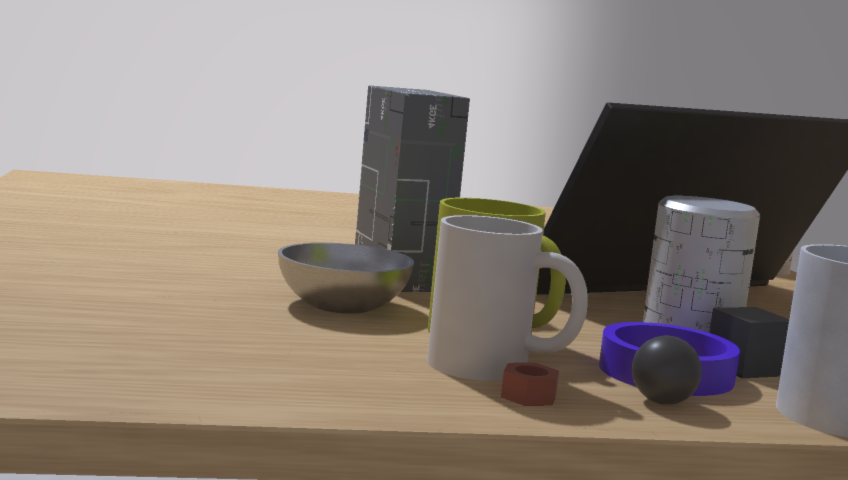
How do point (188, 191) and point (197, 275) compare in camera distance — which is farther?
point (188, 191)

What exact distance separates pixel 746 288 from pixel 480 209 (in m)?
0.21

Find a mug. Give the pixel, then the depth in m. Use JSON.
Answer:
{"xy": [493, 297], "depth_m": 0.683}

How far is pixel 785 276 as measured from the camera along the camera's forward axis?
115.3 cm

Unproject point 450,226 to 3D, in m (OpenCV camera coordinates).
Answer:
(0.017, -0.009, 0.689)

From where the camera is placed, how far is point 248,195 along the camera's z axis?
4.445 ft

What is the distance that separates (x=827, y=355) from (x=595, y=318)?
0.26 m

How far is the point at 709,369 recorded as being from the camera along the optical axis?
702 millimetres

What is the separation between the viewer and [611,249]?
95.2 centimetres

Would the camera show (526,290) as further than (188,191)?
No

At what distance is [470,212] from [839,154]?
0.42 metres

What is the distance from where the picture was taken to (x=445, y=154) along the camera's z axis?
903 millimetres

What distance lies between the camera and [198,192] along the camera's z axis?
1.34m

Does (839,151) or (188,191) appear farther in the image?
(188,191)

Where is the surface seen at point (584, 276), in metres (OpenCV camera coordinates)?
(0.143, 0.032, 0.964)

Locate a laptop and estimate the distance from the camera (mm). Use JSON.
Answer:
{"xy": [696, 164], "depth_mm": 919}

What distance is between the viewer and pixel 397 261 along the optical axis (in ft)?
2.86

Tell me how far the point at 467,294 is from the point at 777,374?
244 mm

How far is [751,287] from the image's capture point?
1.08 m
